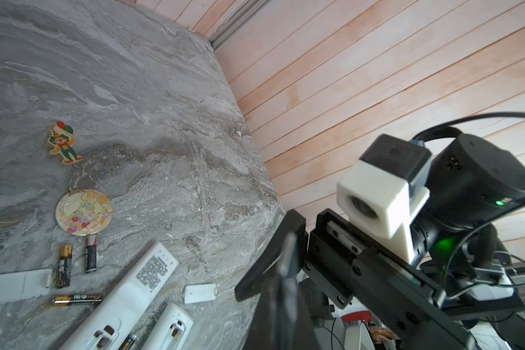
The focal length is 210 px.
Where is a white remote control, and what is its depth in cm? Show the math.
Position in the image: (104, 329)
Edges: (108, 294), (137, 320)
Size in the image = sqrt((137 - 108)^2 + (320 - 294)^2) = 39 px
Physical size: about 4.8 cm
Depth = focal length * physical size / size in the image = 210 * 4.8 / 39 = 25.8 cm
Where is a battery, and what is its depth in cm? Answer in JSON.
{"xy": [65, 263], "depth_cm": 23.8}
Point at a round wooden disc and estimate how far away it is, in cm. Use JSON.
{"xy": [83, 209], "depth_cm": 27.0}
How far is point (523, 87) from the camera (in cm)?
52.4
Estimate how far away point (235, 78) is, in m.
0.784
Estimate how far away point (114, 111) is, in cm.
35.4
